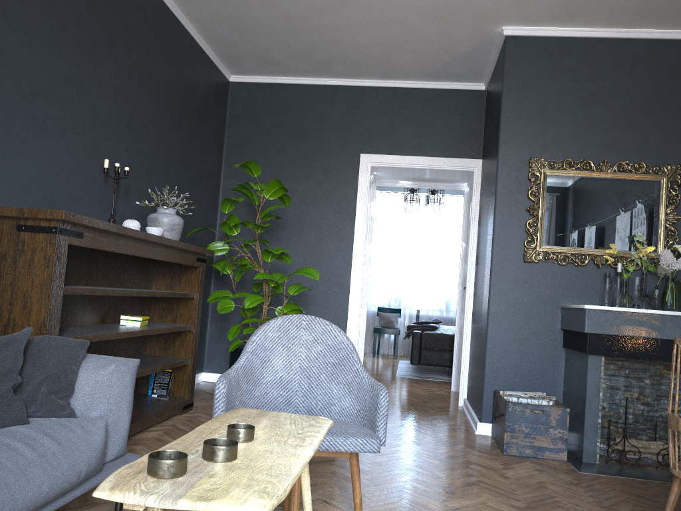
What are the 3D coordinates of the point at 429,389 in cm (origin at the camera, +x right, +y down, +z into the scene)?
(95, 132, 627)

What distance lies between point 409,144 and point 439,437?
2.81 meters

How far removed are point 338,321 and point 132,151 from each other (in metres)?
2.48

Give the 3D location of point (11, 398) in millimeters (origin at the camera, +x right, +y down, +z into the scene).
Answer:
(-1027, 418, 1842)

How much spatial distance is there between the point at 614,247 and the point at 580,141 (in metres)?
0.82

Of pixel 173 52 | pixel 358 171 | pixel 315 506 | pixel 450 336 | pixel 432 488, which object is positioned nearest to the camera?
pixel 315 506

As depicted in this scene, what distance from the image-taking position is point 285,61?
5375mm

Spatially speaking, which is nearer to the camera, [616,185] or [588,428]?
[588,428]

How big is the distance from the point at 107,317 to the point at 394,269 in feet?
22.2

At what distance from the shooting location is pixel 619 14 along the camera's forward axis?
4092mm

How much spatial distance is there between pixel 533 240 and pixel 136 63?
3.03m

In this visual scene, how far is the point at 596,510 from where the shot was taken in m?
2.76

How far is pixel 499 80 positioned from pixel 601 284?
5.69ft

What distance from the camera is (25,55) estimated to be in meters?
2.87

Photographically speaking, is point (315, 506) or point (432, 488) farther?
point (432, 488)

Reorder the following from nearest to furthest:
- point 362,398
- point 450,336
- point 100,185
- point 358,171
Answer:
point 362,398
point 100,185
point 358,171
point 450,336

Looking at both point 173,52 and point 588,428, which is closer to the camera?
point 588,428

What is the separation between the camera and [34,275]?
252 cm

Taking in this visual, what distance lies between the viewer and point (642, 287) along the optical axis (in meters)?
3.97

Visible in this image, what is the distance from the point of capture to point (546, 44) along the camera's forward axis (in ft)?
14.4

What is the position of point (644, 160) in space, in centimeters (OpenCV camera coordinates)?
(218, -75, 424)

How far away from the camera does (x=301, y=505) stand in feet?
8.26

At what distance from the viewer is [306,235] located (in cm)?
566
